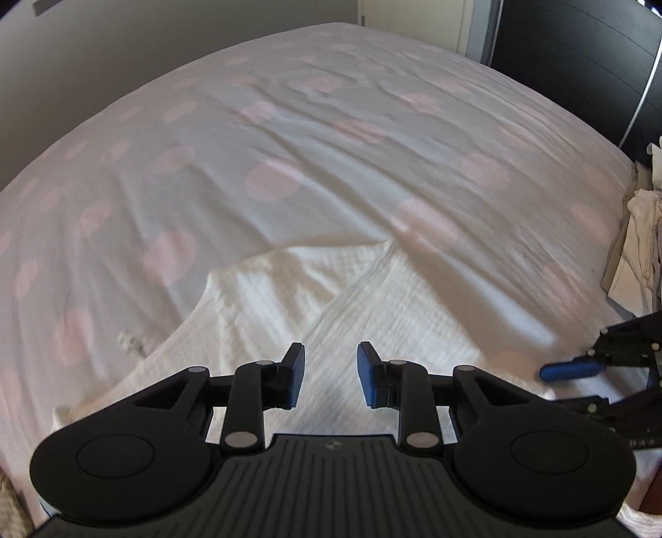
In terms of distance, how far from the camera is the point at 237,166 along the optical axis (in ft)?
1.14

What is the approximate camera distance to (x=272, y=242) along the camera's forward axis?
279 millimetres

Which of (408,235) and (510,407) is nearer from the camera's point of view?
(510,407)

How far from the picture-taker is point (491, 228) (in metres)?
0.29

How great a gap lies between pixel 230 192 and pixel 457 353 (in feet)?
0.92

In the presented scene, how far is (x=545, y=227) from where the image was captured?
0.29 meters

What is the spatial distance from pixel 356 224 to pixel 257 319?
0.420 feet

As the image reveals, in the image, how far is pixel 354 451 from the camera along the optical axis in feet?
0.19

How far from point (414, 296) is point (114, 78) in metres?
1.60

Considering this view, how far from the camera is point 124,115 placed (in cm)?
49.3

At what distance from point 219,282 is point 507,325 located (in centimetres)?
25.2

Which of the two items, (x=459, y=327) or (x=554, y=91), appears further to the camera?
(x=554, y=91)

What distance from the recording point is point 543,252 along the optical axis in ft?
0.89

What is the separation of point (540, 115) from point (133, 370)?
0.74 m

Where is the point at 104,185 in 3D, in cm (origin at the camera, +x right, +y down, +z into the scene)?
(-35.2, -13.8, 35.5)

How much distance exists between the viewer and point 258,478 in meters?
0.05

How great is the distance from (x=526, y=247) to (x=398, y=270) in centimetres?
14.8

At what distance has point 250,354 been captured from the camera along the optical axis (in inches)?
8.77

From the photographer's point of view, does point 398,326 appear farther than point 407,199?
No

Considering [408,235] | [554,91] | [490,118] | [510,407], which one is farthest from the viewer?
[554,91]

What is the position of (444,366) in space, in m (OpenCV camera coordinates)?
(0.081, 0.067, 0.212)

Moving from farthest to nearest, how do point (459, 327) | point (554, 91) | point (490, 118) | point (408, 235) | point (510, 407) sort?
point (554, 91)
point (490, 118)
point (408, 235)
point (459, 327)
point (510, 407)

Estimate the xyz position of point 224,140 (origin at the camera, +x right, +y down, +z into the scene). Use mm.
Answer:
(-156, -191, 381)
